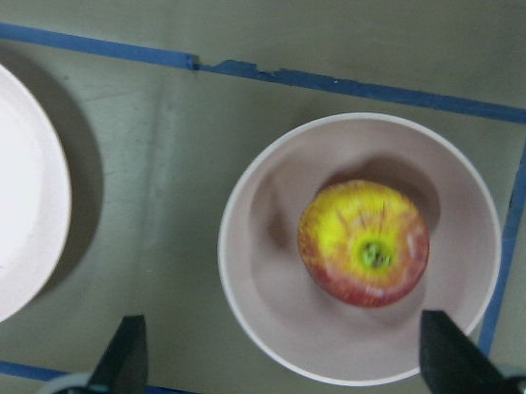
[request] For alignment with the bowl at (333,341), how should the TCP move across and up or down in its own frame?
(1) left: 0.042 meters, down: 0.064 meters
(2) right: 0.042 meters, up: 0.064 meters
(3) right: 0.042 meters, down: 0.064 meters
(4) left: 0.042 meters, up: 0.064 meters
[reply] 3
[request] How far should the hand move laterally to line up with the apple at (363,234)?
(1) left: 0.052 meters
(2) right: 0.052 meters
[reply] 2
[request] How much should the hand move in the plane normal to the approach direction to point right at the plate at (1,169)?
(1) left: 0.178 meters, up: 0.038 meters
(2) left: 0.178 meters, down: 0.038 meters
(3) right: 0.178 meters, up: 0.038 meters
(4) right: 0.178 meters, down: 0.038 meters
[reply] 1
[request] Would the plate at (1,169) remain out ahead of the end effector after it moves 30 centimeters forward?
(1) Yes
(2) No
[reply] 2
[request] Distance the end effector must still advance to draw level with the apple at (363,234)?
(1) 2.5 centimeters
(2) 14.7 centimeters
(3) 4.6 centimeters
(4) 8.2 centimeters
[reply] 4
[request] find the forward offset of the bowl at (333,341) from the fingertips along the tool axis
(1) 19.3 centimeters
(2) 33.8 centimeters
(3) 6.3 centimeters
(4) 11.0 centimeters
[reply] 4
